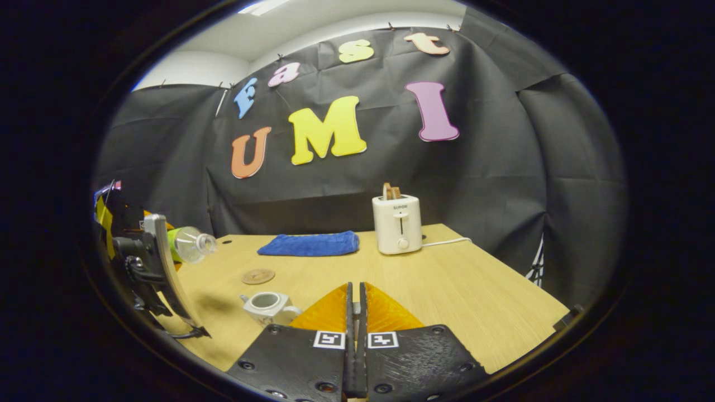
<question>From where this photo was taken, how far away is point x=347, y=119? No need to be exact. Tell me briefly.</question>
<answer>Estimated at 688 mm.</answer>
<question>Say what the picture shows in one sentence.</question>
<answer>A robot gripper faces a wooden table with a few household items on it, in front of a black backdrop with colorful letters.</answer>
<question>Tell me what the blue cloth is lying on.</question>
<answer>The wooden table</answer>
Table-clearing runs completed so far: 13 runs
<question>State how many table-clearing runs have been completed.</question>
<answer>13 runs</answer>
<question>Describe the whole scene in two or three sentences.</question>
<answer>A fisheye view shows a light wooden table holding a white toaster, a blue cloth, a round tan coaster and a white cup-like vessel. A black gripper with orange fingers reaches in from the bottom, and another device holding a clear bottle is at the left. Behind the table, colorful letters spelling "Fast UMI" hang on a black backdrop.</answer>
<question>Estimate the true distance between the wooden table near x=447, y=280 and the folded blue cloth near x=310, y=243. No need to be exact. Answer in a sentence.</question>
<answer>It's about 442 mm.</answer>
